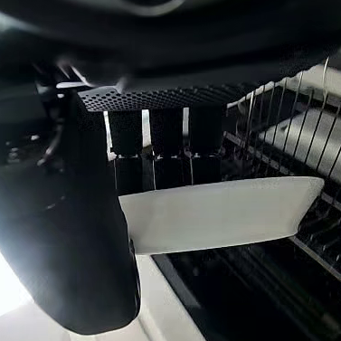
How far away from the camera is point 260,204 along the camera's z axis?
0.453ft

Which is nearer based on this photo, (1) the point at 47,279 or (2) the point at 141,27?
(2) the point at 141,27

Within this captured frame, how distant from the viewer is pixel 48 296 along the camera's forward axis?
0.08 metres

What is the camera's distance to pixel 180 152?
147 mm

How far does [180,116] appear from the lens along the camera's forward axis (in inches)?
5.06

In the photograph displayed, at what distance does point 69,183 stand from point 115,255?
3.2 centimetres

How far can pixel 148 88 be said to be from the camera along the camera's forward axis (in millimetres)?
63

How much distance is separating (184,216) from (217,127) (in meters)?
0.04

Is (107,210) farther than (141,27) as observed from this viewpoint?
Yes

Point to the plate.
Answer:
(215, 213)

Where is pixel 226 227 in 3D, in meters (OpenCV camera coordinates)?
(0.026, 0.028, 0.135)

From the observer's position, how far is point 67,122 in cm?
5.9

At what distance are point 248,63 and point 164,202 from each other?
0.08 meters

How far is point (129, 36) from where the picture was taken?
1.83 inches

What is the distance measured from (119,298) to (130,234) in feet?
0.12

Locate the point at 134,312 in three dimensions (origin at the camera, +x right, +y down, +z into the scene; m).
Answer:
(-0.014, 0.054, 0.100)

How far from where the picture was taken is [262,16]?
0.153ft

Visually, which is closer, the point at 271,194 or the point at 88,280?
the point at 88,280
